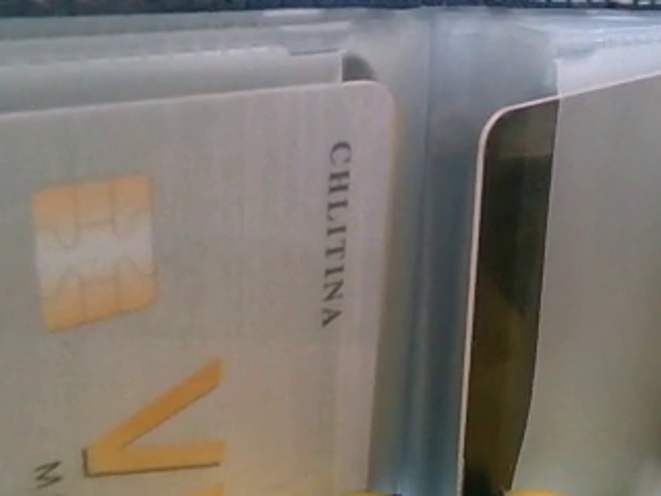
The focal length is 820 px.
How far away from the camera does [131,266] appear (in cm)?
6.4

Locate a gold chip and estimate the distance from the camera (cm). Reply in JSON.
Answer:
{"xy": [96, 256], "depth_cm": 6.3}

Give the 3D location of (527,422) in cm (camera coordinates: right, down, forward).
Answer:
(2.3, 2.0, 9.2)

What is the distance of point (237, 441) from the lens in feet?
0.246

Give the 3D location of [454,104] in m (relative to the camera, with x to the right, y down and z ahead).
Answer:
(0.012, -0.013, 0.075)

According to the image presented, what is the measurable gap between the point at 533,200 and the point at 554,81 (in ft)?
0.039

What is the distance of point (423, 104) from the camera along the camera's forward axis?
2.94 inches

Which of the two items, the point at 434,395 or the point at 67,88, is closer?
the point at 67,88

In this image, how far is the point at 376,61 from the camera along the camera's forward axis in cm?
7.0

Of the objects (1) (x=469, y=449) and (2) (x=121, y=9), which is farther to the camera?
(1) (x=469, y=449)

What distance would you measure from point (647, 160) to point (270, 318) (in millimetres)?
47

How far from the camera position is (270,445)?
7.7 cm

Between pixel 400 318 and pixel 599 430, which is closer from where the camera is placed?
pixel 400 318

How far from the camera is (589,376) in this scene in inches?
3.80

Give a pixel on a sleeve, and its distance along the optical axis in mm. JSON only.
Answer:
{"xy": [653, 266], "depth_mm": 96}

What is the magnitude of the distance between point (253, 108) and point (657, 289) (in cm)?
6.0

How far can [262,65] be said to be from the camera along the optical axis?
0.066 metres

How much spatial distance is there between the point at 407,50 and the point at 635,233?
38 mm

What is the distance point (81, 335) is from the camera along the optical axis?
0.210 feet
